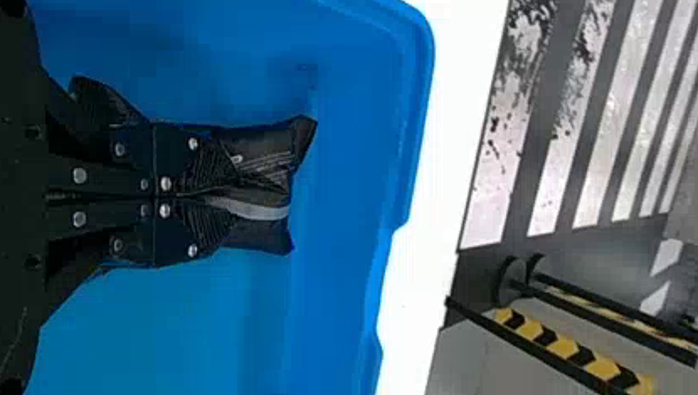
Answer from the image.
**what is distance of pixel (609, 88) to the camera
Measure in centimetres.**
254.1 cm from the camera.

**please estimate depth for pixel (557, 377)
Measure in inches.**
It's 79.2 in away.

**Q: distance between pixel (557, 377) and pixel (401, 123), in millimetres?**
~2379 mm

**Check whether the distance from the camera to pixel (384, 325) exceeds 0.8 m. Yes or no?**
no

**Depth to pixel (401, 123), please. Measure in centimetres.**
Maybe 20.7 cm.

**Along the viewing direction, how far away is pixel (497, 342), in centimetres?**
The camera is 229.2 cm from pixel (497, 342).

